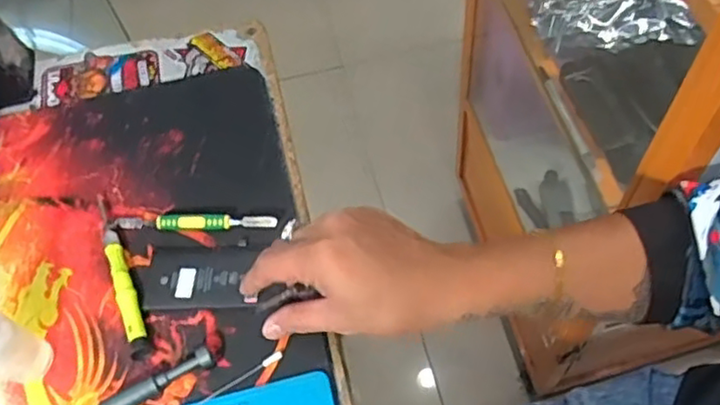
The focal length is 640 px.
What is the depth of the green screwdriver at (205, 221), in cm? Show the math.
Edges: (111, 221), (279, 221)
Actual size parallel to the image plane ≈ 12.2 cm
Size in the image = 279 - 111 = 168 px
Distance from the camera = focal length × actual size / size in the image = 640 × 12.2 / 168 = 46.5 cm
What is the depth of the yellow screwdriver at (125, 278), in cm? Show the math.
Edges: (99, 197), (145, 359)
Actual size parallel to the image plane ≈ 11.8 cm
Size in the image = √((145 - 99)² + (359 - 197)²) = 168 px
Distance from the camera = focal length × actual size / size in the image = 640 × 11.8 / 168 = 45.0 cm
